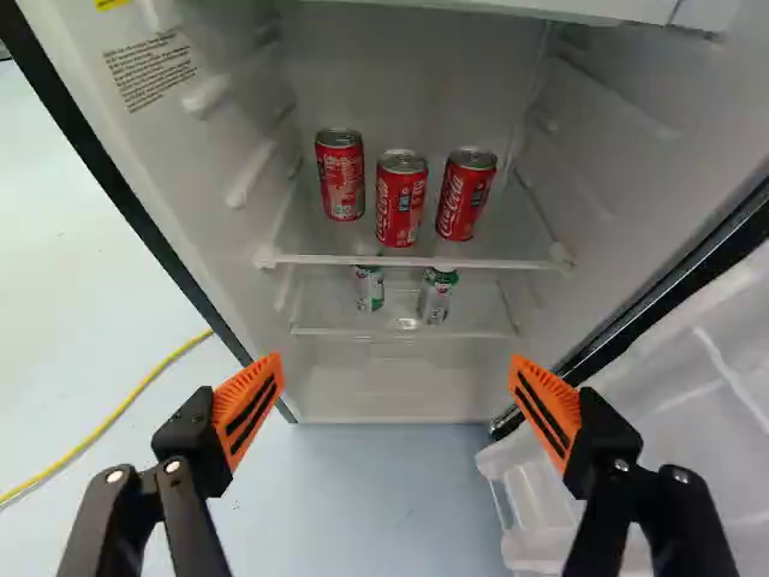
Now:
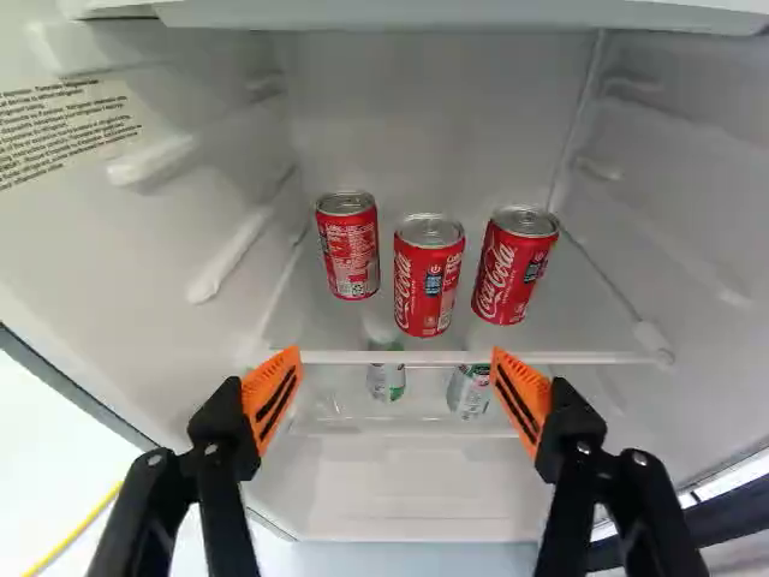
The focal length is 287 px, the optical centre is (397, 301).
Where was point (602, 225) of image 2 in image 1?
[543, 169]
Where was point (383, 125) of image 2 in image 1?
[369, 70]
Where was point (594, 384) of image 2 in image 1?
[527, 296]
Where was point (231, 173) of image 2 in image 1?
[247, 108]
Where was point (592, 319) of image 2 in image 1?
[527, 243]
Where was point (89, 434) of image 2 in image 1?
[105, 350]
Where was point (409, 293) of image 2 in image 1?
[386, 211]
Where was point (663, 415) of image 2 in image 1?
[564, 307]
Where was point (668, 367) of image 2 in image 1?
[569, 272]
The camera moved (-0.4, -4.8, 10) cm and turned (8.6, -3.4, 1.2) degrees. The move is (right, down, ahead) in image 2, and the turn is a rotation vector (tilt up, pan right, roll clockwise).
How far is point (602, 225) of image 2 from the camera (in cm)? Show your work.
Same point in image 1: (543, 169)
Lens distortion: small
With the camera's turn undone = (543, 169) rotated by (-8.6, 3.4, -1.2) degrees = (554, 212)
Shift in x = 554 - 602 = -48 px
Pixels from centre = 554 - 397 = 157 px
Depth = (focal length * move right - pixels from centre * move ahead) / shift = (287 * (-0.4) - 157 * 10) / (-48) = (-114.8 - 1570) / (-48) = -1684.8 / (-48) = 35.1 cm
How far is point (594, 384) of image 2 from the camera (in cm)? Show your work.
Same point in image 1: (527, 296)
Lens distortion: small
With the camera's turn undone = (527, 296) rotated by (-8.6, 3.4, -1.2) degrees = (550, 337)
Shift in y = 337 - 384 = -47 px
Pixels from centre = 337 - 301 = 36 px
Depth = (focal length * move down - pixels from centre * move ahead) / shift = (287 * (-4.8) - 36 * 10) / (-47) = (-1377.6 - 360) / (-47) = -1737.6 / (-47) = 37.0 cm
